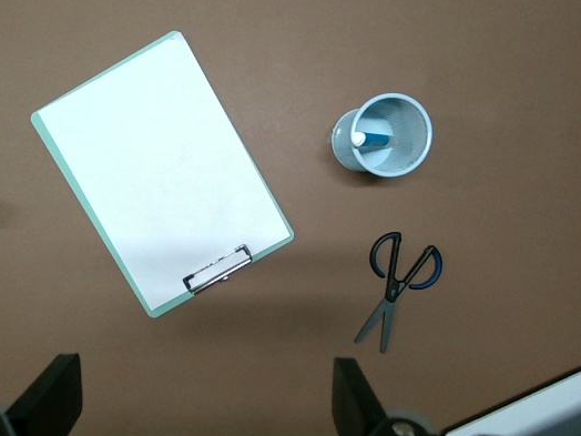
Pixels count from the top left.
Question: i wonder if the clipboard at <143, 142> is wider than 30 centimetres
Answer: No.

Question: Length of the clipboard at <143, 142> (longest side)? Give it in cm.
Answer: Approx. 30.8 centimetres.

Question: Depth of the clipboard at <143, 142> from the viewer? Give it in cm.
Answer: Approx. 55.3 centimetres.

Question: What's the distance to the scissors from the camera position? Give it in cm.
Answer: Approx. 56.8 centimetres.

